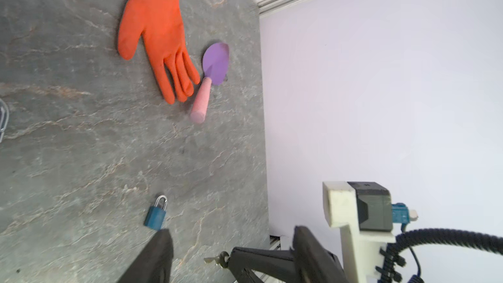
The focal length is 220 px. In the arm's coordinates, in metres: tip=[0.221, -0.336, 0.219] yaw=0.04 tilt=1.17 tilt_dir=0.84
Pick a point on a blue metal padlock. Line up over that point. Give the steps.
Blue metal padlock: pixel (156, 213)
Going straight down, the gripper lands at: (31, 211)
Error right in the image ≈ 0.132 m
Error up in the image ≈ -0.016 m
Image right, in the arm's axes = (cos(yaw), sin(yaw)) = (cos(0.04), sin(0.04)) = (0.999, 0.040)
Image up, in the arm's axes = (-sin(yaw), cos(yaw)) = (-0.040, 0.999)
Move = error right × image right + error up × image up = 0.132 × (0.999, 0.040) + (-0.016) × (-0.040, 0.999) = (0.133, -0.011) m
Target = tip + move = (0.221, -0.336) + (0.133, -0.011) = (0.354, -0.347) m
Length of the move = √(0.133² + (-0.011)²) = 0.133 m
Lined up to begin with (within 0.02 m)? 0.133 ≥ 0.02, so no
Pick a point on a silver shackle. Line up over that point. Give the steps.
Silver shackle: pixel (3, 112)
Going straight down, the gripper lands at: (31, 211)
Error right in the image ≈ -0.033 m
Error up in the image ≈ 0.077 m
Image right, in the arm's axes = (cos(yaw), sin(yaw)) = (cos(0.04), sin(0.04)) = (0.999, 0.040)
Image up, in the arm's axes = (-sin(yaw), cos(yaw)) = (-0.040, 0.999)
Move = error right × image right + error up × image up = -0.033 × (0.999, 0.040) + 0.077 × (-0.040, 0.999) = (-0.036, 0.076) m
Target = tip + move = (0.221, -0.336) + (-0.036, 0.076) = (0.185, -0.260) m
Length of the move = √((-0.036)² + 0.076²) = 0.084 m
Lined up to begin with (within 0.02 m)? 0.084 ≥ 0.02, so no
